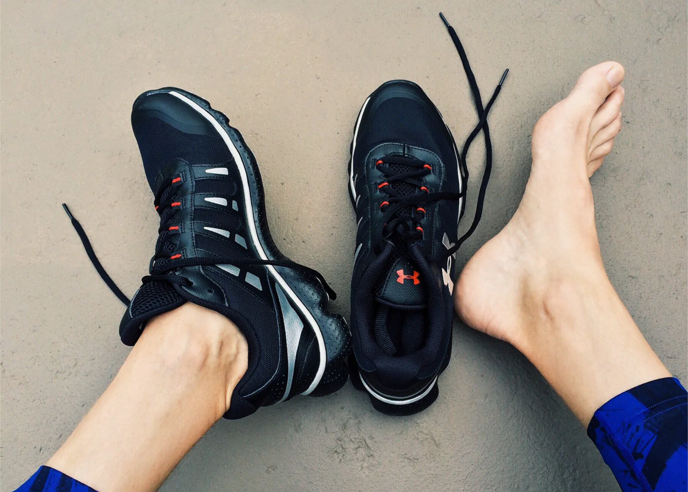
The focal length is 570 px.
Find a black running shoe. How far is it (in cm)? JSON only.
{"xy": [406, 244], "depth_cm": 45.4}
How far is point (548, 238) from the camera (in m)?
0.452
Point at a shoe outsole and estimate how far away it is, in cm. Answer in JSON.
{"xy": [301, 283], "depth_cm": 46.5}
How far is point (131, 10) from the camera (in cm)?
53.6
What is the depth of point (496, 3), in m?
0.523
